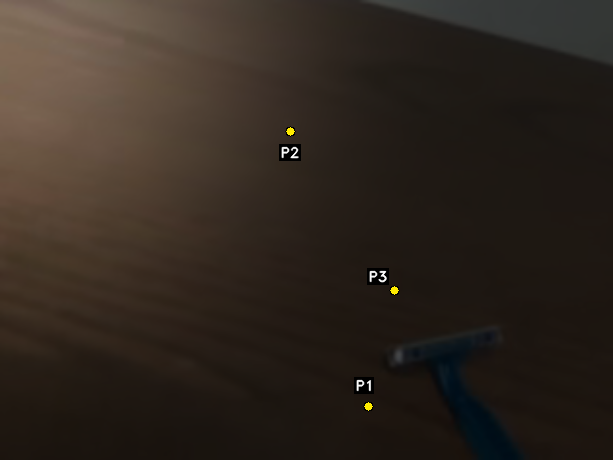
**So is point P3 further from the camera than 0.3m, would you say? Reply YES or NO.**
YES.

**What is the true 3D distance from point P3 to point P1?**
Looks like 0.065m.

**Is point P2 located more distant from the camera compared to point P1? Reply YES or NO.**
YES.

